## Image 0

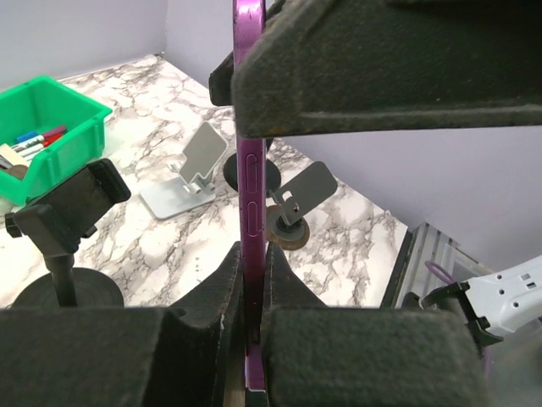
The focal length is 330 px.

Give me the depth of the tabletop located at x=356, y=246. 617 mm
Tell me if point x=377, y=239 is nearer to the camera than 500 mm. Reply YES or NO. NO
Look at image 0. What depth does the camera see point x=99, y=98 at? 628 mm
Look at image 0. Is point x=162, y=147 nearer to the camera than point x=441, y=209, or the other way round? point x=162, y=147
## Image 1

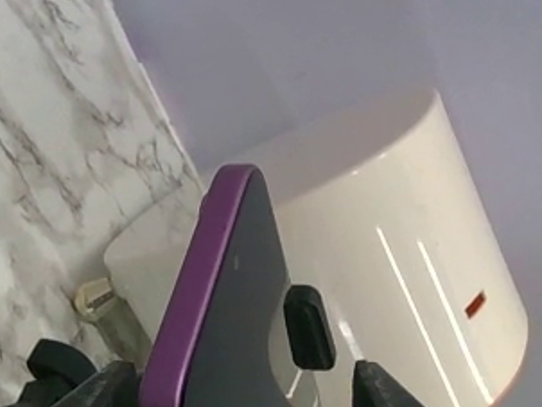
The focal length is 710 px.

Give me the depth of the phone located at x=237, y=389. 144 mm
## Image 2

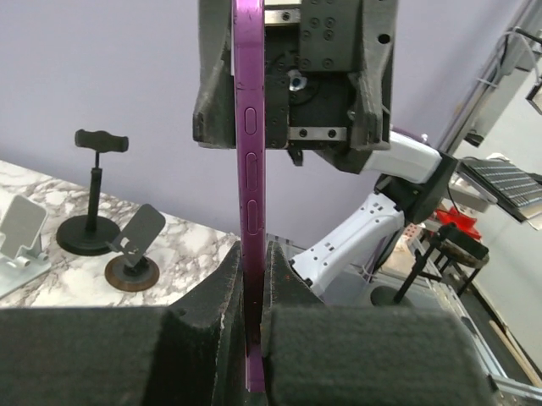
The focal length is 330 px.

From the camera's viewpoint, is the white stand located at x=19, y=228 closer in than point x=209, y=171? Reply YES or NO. YES
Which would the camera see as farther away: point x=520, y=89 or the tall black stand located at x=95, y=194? point x=520, y=89
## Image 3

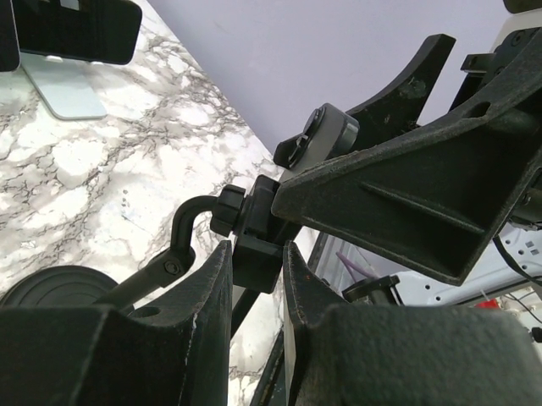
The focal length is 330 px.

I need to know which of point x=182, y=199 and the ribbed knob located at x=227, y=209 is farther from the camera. point x=182, y=199
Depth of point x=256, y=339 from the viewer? 426 mm
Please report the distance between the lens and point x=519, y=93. 105 mm
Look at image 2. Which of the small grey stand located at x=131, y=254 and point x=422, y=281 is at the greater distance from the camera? point x=422, y=281
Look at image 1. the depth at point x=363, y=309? 373 mm
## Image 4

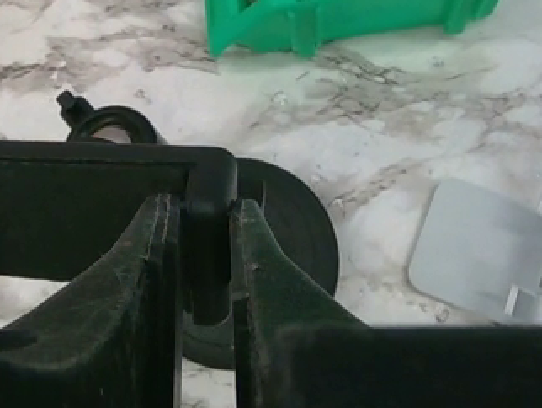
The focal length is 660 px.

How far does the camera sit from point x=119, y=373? 70 mm
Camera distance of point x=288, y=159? 394 mm
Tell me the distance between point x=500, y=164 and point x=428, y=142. 42 mm
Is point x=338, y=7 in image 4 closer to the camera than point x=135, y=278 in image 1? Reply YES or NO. YES
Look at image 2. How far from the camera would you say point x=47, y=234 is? 613 mm
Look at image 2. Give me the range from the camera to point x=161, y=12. 631 mm
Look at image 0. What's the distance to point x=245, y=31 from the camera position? 80 mm
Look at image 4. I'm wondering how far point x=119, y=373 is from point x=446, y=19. 346 mm
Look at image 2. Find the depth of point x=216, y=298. 83 mm
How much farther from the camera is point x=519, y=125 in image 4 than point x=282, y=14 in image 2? 165 mm
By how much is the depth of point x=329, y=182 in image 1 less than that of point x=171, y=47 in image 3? 271 mm
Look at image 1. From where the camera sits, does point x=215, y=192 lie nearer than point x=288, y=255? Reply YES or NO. YES
